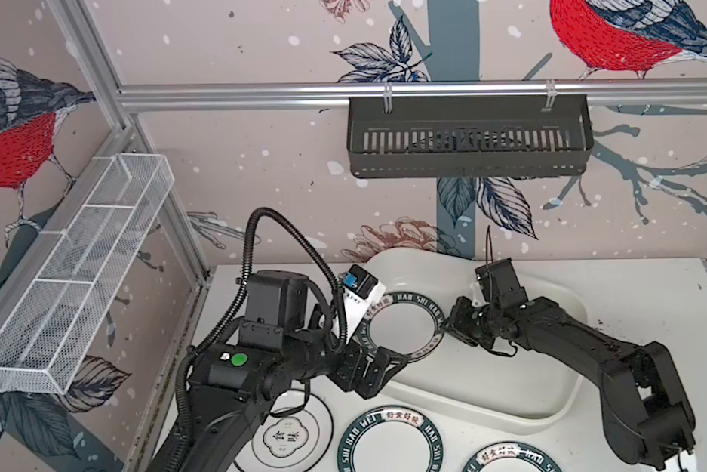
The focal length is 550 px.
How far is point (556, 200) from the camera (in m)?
1.157
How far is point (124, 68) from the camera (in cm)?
92.4
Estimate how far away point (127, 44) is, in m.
0.901
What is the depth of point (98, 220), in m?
0.874
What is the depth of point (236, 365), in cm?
53.8
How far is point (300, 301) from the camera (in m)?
0.609
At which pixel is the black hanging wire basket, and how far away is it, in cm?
(419, 136), 108.0 cm
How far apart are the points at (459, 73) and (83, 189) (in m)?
0.643
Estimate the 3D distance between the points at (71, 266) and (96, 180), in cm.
15.5
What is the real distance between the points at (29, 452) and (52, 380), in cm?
20.9
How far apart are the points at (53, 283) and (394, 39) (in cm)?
64.0
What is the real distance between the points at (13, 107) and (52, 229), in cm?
16.9
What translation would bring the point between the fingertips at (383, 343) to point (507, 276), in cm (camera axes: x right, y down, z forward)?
19.0, -10.2, 11.3
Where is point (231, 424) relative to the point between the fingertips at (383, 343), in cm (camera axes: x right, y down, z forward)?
-11.4, 5.9, -27.3
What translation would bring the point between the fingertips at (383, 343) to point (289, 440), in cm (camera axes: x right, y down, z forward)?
-18.3, 18.1, 19.1
